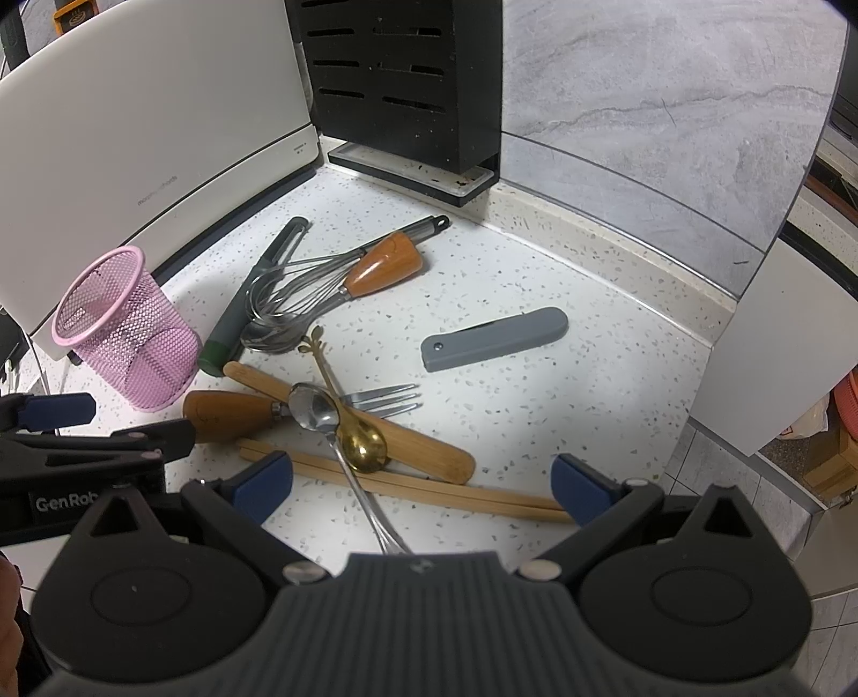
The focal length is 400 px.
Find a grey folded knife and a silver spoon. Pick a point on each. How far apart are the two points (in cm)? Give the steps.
Grey folded knife: pixel (493, 338), depth ≈ 25.4 cm
Silver spoon: pixel (316, 410), depth ≈ 22.8 cm
Offset in the image plane ≈ 11.6 cm
Depth offset = 25.4 − 22.8 = 2.6 cm
Distance = √(offset in the image plane² + depth offset²) = √(11.6² + 2.6²) = 11.9 cm
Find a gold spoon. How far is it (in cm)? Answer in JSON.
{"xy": [364, 442], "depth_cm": 21.9}
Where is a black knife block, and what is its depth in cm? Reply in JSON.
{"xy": [407, 80], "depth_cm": 22.6}
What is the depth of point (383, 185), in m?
0.391
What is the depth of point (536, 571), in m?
0.056
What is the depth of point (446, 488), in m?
0.207
